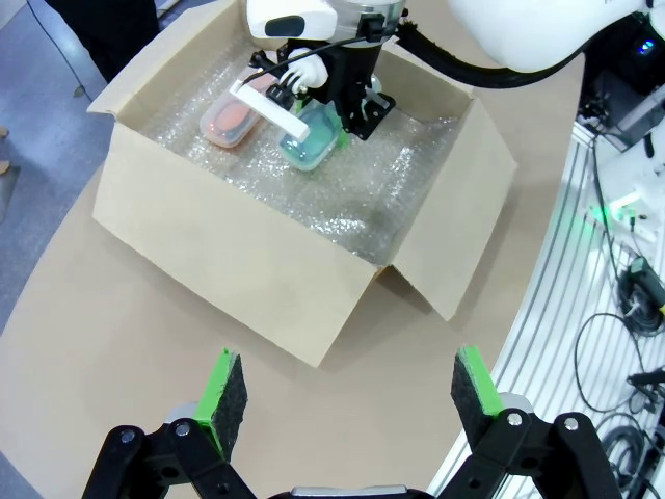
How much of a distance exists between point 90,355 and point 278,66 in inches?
15.59

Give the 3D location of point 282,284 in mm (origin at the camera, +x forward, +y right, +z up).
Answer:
(369, -49, -29)

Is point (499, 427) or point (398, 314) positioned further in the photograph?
point (398, 314)

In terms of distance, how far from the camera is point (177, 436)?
0.095m

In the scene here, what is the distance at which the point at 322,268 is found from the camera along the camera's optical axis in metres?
0.354

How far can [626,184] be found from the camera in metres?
0.602

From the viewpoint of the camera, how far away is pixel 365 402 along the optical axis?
16.00 inches

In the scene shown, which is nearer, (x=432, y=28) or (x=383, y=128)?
(x=383, y=128)

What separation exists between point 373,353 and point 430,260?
5.17 inches

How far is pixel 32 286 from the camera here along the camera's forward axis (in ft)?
1.326

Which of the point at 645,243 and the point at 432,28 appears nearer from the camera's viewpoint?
the point at 432,28

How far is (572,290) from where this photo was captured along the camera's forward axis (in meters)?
0.623

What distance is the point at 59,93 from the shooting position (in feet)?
5.100

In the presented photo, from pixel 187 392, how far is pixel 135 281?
0.149 meters

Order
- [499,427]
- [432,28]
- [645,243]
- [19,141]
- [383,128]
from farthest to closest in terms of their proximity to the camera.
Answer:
[19,141], [645,243], [432,28], [383,128], [499,427]

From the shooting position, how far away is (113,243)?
43.1 centimetres

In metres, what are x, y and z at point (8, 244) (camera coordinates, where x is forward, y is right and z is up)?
(1.316, -1.536, 0.049)

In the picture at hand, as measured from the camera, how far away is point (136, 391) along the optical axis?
1.271ft

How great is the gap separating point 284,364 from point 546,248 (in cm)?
53.2

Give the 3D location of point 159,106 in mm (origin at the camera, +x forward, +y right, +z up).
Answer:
(437, -229, 197)

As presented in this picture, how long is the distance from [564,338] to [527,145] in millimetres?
359

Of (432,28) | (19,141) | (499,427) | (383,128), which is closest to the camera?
(499,427)

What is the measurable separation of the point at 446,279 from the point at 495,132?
0.202 metres
